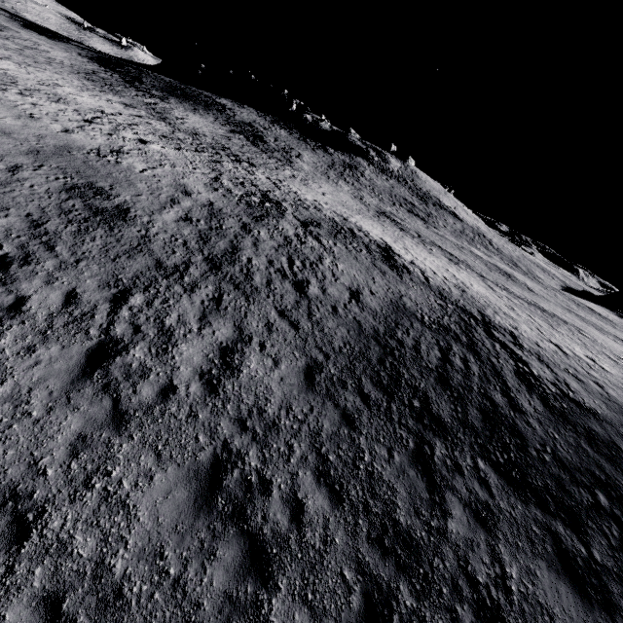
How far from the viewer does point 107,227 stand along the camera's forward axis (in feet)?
38.4

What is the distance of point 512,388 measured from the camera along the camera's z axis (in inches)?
534

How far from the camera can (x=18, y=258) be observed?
8953 mm

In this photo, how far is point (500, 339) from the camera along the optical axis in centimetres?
1759

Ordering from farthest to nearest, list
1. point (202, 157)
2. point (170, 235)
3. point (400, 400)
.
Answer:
point (202, 157), point (170, 235), point (400, 400)

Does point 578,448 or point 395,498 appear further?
point 578,448

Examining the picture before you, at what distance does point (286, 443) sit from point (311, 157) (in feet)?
197

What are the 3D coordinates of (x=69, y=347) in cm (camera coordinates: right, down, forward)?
(-594, 87, 764)

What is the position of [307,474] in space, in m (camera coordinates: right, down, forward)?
(-0.11, 3.92, 7.50)

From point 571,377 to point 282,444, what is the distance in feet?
56.4

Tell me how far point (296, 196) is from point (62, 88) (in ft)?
67.0

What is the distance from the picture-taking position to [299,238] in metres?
18.3

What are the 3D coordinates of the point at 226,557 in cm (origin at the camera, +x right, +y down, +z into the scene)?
(-158, 456, 578)

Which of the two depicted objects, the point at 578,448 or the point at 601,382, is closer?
the point at 578,448

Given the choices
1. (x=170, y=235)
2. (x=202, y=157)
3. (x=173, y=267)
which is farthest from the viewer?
(x=202, y=157)

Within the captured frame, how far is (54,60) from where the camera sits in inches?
1586

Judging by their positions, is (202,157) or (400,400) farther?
(202,157)

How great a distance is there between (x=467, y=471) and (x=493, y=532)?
5.10 ft

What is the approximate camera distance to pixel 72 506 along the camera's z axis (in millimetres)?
5500

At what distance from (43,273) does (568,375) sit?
23.3m

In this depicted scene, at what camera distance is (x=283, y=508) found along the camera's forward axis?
674 centimetres

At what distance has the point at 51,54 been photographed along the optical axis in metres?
43.1

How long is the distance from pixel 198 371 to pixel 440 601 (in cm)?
752
